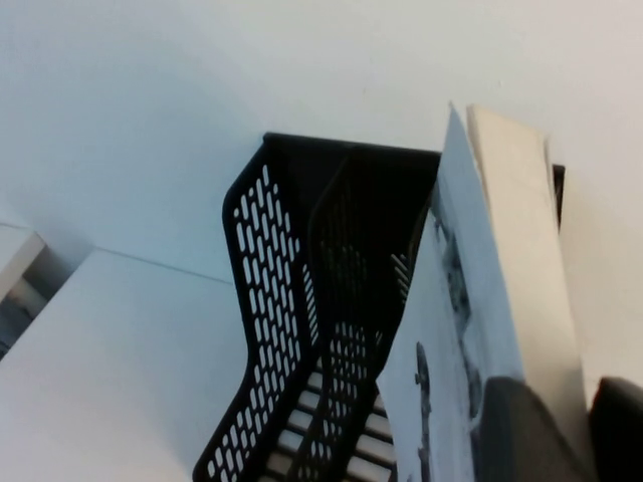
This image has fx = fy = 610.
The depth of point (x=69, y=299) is 81.6 cm.
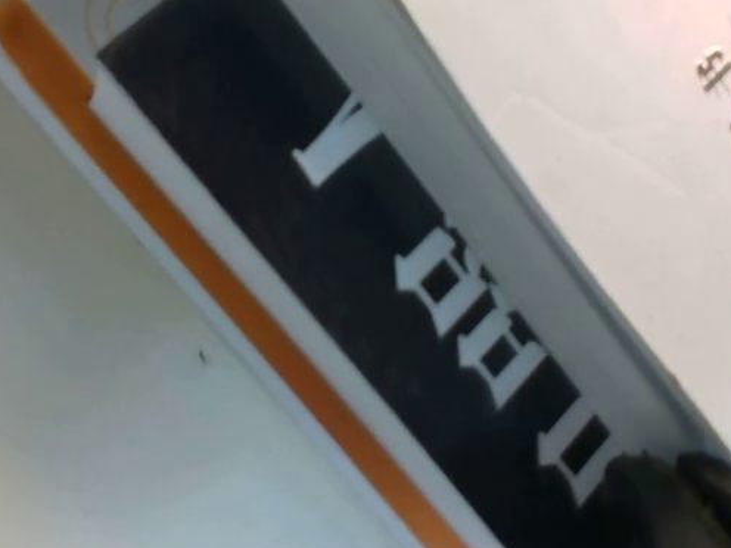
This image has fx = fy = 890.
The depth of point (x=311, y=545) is 17.2 cm.
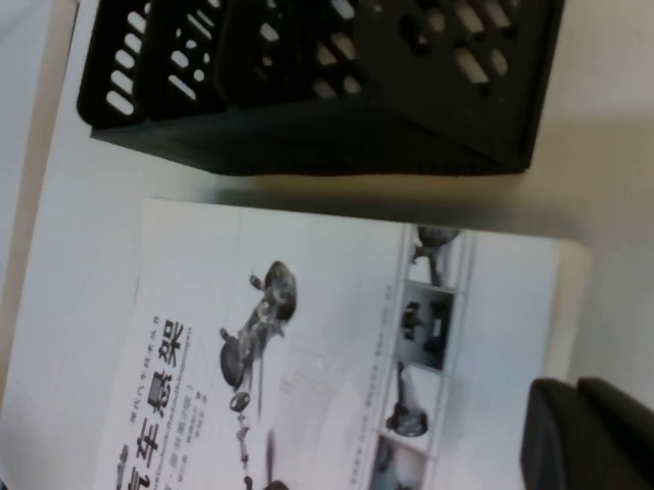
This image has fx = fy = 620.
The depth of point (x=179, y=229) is 32.2 cm.
